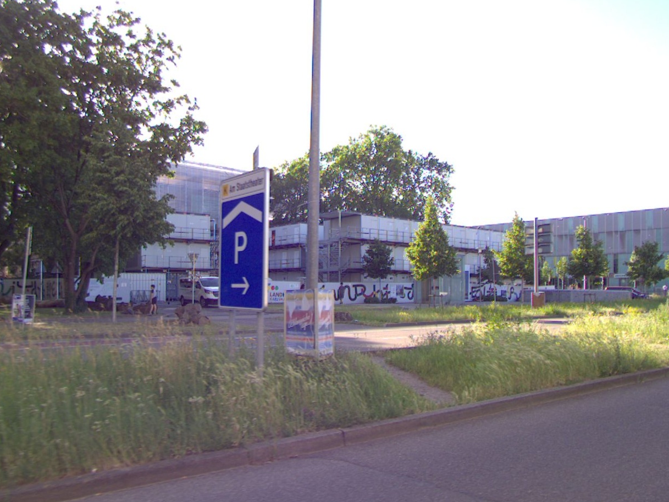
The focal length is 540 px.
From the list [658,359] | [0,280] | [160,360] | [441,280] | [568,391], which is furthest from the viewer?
[0,280]

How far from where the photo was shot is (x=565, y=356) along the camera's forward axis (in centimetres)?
827

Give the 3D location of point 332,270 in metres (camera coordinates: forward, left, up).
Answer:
(56.50, 0.29, -1.92)

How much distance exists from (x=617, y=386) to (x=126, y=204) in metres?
16.8

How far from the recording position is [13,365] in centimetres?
467

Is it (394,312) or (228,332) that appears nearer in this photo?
(228,332)

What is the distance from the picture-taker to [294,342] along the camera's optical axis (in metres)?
7.25

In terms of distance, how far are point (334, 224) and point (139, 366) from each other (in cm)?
5342

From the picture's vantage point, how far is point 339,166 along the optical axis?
74.2m

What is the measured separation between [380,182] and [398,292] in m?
22.2

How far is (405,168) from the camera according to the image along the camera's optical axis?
80.7 m

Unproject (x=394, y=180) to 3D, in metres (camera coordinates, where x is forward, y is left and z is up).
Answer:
(72.43, -7.62, 8.75)

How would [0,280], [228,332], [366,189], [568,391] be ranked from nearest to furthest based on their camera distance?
[568,391]
[228,332]
[0,280]
[366,189]

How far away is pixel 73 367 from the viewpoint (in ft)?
19.9

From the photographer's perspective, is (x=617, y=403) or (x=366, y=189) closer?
(x=617, y=403)

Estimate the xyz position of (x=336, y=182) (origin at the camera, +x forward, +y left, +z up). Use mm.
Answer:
(73722, -58, 8868)

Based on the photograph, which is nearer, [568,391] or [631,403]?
[631,403]

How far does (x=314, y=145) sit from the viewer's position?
7.26m

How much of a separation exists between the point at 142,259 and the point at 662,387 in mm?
49032

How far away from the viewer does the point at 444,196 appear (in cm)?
7862

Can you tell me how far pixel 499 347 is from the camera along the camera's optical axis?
25.2 feet

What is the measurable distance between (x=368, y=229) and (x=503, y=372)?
4973 cm

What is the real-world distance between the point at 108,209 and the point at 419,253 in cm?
1806
